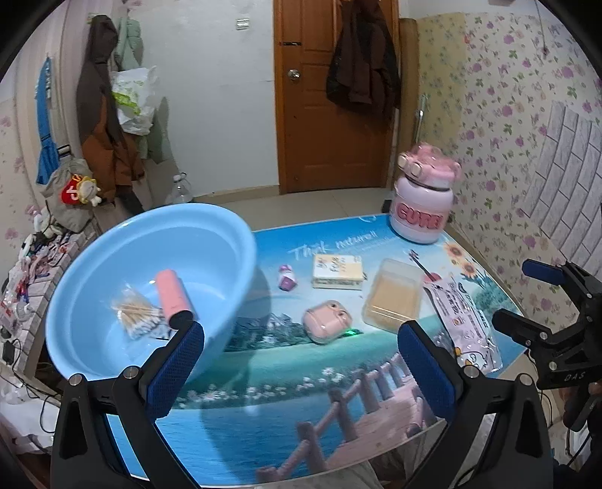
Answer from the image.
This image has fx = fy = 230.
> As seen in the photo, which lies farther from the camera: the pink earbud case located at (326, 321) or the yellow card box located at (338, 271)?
Of the pink earbud case located at (326, 321) and the yellow card box located at (338, 271), the one farther from the camera is the yellow card box.
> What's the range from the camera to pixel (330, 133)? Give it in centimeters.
Seen from the camera, pixel (330, 133) lies at a depth of 147.6 centimetres.
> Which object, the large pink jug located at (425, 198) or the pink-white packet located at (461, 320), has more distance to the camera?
Between the large pink jug located at (425, 198) and the pink-white packet located at (461, 320), the object deeper in the scene is the large pink jug.
